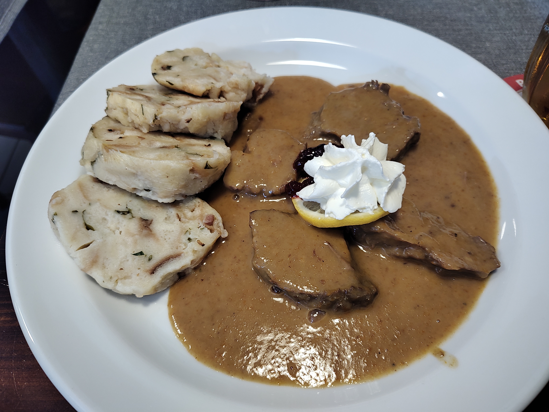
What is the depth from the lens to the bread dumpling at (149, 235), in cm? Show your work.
Opposite edges: (50, 200), (226, 236)
True size parallel to the image plane ≈ 9.0 cm
Size in pixels = √((226 - 50)² + (236 - 200)²) = 180 px
Focal length ≈ 360 px
Depth = focal length · true size / size in pixels = 360 · 9.0 / 180 = 18.0 cm
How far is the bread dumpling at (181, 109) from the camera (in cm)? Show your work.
Opposite edges: (107, 103), (236, 118)
True size parallel to the image plane ≈ 7.9 cm
Size in pixels = √((236 - 107)² + (118 - 103)²) = 130 px
Depth = focal length · true size / size in pixels = 360 · 7.9 / 130 = 21.9 cm
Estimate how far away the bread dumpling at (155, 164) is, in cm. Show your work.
Opposite edges: (82, 148), (220, 176)
True size parallel to the image plane ≈ 7.9 cm
Size in pixels = √((220 - 82)² + (176 - 148)²) = 141 px
Depth = focal length · true size / size in pixels = 360 · 7.9 / 141 = 20.2 cm
